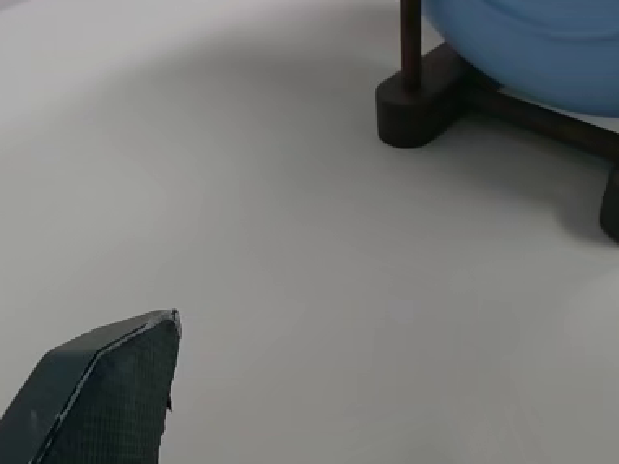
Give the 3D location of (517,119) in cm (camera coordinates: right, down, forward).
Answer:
(7.5, -4.1, 22.9)

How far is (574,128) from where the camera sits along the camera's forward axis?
0.214m

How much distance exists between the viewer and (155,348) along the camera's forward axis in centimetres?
9.3

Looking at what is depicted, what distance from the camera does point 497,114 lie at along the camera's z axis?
23.6cm

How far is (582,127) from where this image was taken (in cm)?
21.3

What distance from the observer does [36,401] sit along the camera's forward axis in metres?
0.067

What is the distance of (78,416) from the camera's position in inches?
2.64

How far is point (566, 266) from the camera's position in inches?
7.39

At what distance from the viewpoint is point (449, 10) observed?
21.0cm

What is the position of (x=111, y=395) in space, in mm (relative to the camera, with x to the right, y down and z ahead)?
(-23, 19, 76)

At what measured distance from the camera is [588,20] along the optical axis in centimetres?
17.8
